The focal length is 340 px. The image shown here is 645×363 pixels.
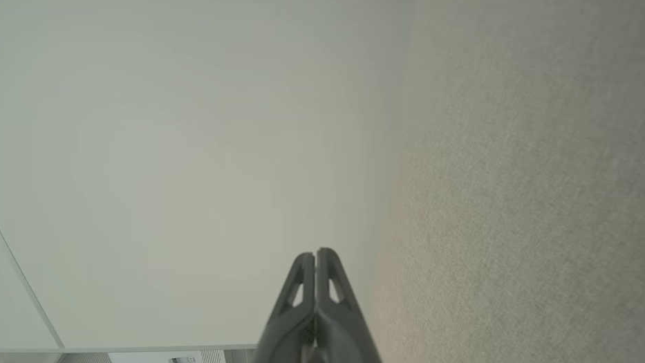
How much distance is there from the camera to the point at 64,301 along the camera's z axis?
875 millimetres

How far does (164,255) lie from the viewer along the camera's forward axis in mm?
837

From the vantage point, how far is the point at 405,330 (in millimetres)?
345

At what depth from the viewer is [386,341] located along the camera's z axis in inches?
16.22

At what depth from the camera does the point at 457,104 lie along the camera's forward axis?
0.267m

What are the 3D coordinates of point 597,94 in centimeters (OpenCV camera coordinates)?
(11.7, -3.7, 15.0)

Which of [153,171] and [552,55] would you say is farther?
[153,171]

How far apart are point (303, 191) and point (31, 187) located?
2.020ft

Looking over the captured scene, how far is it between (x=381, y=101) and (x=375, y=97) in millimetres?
16

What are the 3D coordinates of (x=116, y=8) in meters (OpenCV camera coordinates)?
(-0.367, -0.307, 0.638)

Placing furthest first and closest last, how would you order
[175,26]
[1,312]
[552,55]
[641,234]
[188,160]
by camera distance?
[1,312]
[188,160]
[175,26]
[552,55]
[641,234]

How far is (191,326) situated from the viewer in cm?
93.4

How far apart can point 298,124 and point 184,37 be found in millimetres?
262

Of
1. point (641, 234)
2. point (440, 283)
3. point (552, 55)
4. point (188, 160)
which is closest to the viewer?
point (641, 234)

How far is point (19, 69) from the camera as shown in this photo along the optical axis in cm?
66.2

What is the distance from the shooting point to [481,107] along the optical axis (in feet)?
0.765

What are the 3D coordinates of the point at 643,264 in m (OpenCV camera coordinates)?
(0.122, 0.031, 0.126)

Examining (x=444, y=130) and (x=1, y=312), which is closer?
(x=444, y=130)

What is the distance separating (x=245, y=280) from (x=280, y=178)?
31.1cm

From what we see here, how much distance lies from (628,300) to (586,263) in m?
0.022

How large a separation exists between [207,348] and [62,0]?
90.3cm

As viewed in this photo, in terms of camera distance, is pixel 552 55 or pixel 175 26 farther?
pixel 175 26

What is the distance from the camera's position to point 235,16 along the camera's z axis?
2.158 ft
